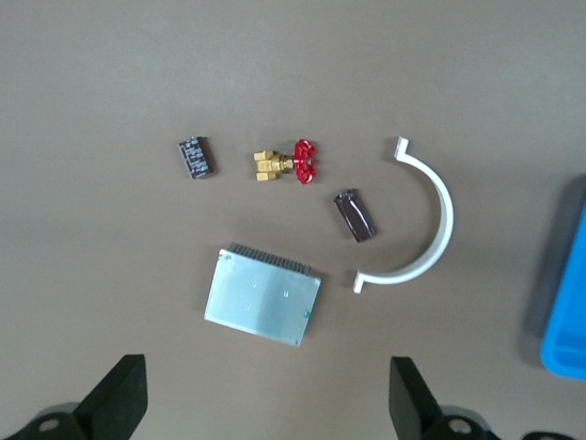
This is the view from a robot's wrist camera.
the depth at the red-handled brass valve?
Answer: 49.0 centimeters
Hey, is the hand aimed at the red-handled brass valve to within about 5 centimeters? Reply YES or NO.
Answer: NO
